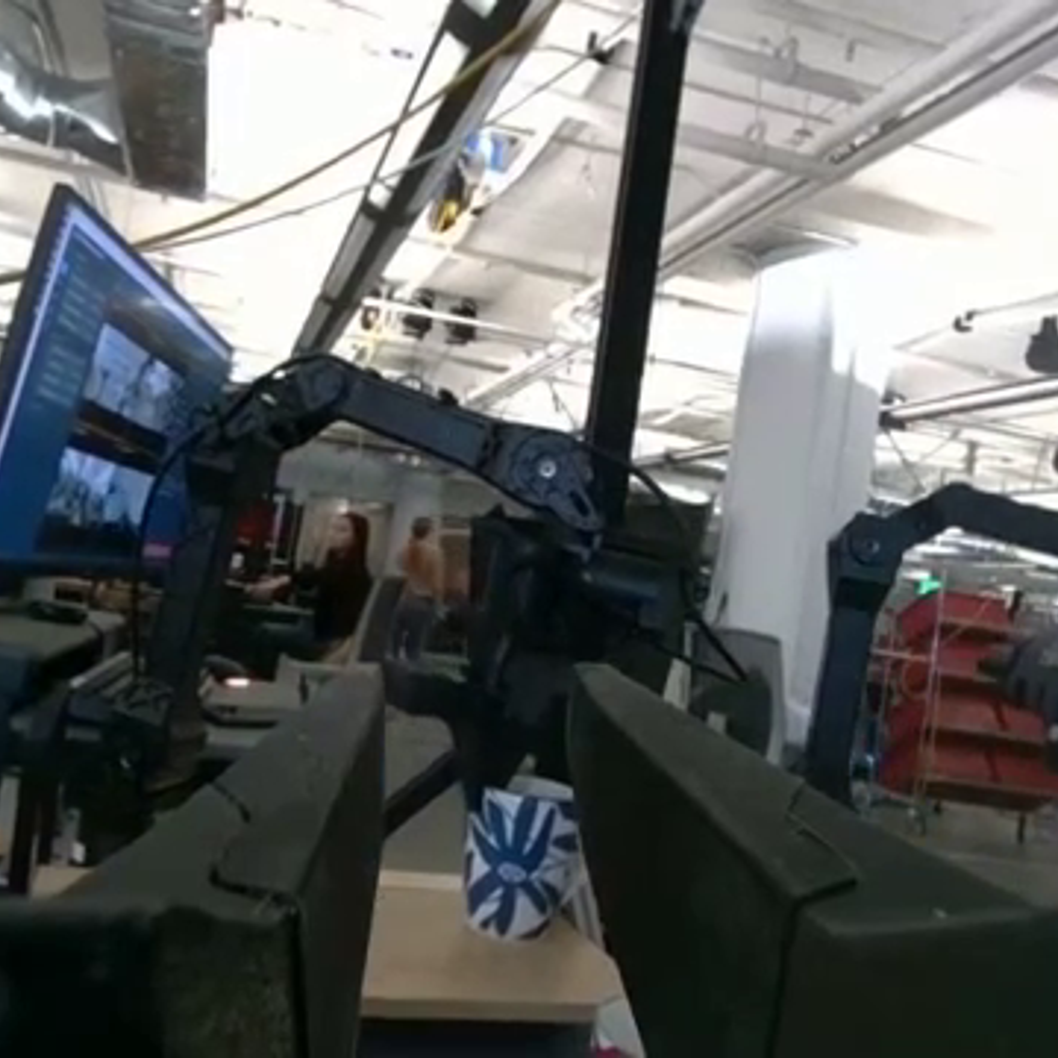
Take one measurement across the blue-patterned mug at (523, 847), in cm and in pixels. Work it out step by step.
True span ≈ 11.3 cm
Edge pixels: (523, 777), (523, 938)
Span in pixels = 938 − 777 = 161 px
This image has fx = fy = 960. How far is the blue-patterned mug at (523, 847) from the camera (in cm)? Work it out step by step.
Distance = focal length × true span / span in pixels = 960 × 11.3 / 161 = 67.4 cm
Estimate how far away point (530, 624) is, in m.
0.661
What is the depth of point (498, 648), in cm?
66.0
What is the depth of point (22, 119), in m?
3.386
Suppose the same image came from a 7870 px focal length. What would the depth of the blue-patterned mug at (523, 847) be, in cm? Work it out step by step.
Distance = focal length × true span / span in pixels = 7870 × 11.3 / 161 = 552.4 cm
